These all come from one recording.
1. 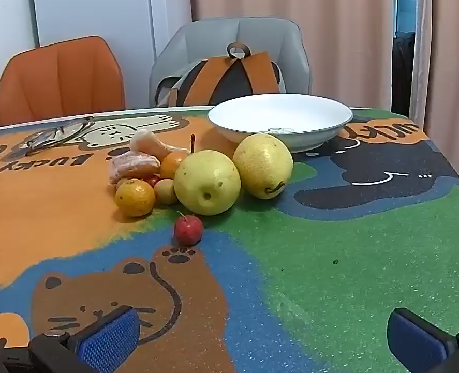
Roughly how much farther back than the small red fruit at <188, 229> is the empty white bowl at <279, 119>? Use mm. The empty white bowl at <279, 119> sits 270 millimetres further back.
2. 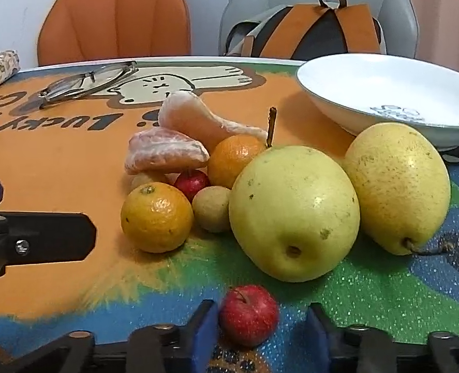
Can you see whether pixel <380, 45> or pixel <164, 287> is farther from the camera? I think pixel <380, 45>.
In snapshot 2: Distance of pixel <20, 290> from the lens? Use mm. 193 millimetres from the camera.
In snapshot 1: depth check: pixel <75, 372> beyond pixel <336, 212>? Nope.
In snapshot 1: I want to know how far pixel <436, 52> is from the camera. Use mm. Maybe 1516 millimetres.
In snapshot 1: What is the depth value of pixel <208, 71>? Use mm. Looks like 1010 millimetres.
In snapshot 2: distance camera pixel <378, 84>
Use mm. Estimated at 390 millimetres.
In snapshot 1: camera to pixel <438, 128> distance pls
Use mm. About 1688 millimetres from the camera.
